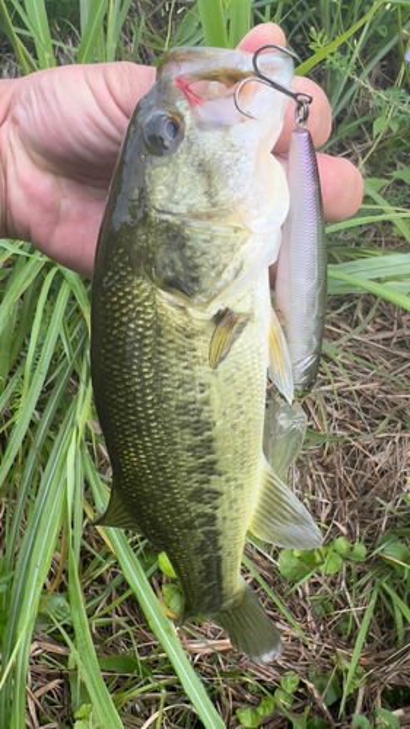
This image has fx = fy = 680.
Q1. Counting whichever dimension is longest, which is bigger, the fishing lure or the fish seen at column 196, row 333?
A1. the fish

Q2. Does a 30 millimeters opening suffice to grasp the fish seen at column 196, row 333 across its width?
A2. no

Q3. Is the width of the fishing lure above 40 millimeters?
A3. no

